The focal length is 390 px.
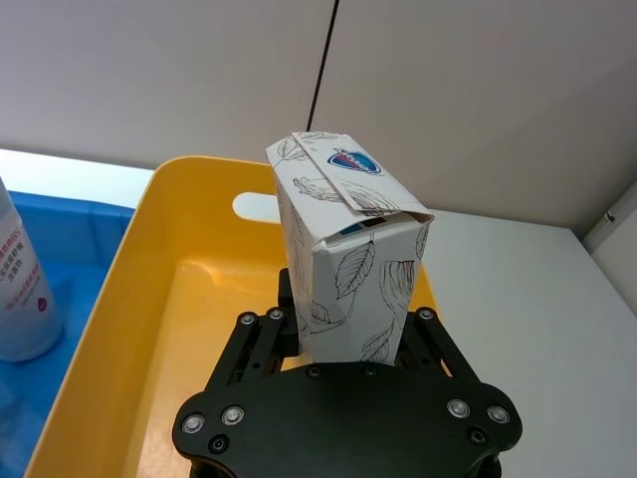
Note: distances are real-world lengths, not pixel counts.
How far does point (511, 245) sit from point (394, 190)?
0.474m

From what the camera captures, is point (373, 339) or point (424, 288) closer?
point (373, 339)

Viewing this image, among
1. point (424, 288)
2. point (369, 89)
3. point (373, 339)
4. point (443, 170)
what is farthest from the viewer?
point (443, 170)

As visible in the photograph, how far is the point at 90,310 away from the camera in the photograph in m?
0.327

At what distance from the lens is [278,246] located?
0.377 meters

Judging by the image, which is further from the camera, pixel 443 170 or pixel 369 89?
pixel 443 170

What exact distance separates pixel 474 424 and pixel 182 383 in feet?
0.822

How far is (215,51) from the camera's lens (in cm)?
36.5

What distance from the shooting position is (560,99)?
420 mm

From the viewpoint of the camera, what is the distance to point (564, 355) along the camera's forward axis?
0.415 meters

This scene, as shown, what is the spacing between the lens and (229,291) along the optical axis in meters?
0.366

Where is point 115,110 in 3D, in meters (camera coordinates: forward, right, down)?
(0.411, -0.217, -0.135)

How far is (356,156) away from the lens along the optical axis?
12.9 cm

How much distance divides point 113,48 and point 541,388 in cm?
52.0

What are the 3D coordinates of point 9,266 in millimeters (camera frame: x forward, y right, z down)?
(234, -188, 17)

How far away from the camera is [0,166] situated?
0.412 metres

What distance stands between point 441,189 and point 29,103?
0.482 meters
